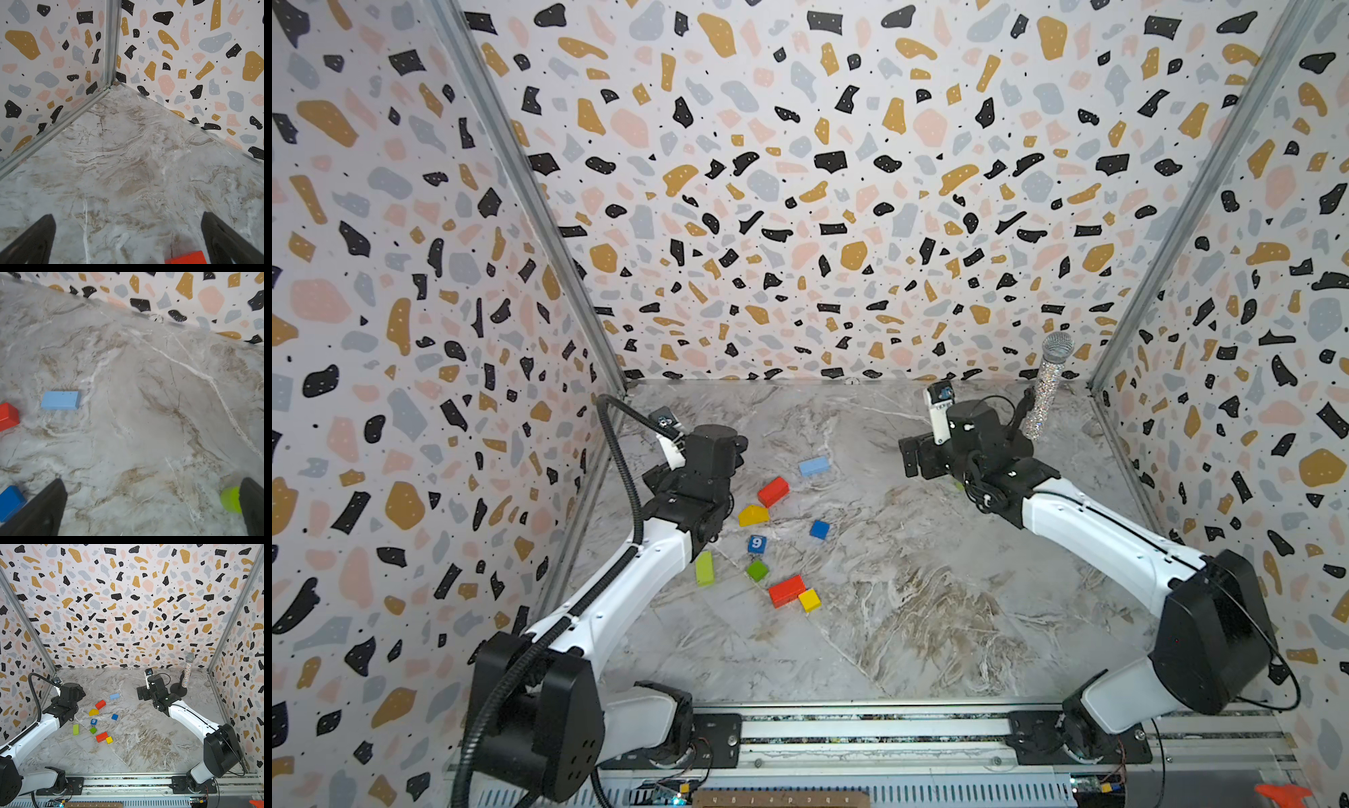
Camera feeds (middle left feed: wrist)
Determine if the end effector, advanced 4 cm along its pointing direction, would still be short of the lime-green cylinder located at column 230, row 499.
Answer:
Yes
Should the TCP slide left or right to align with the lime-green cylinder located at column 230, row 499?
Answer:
Right
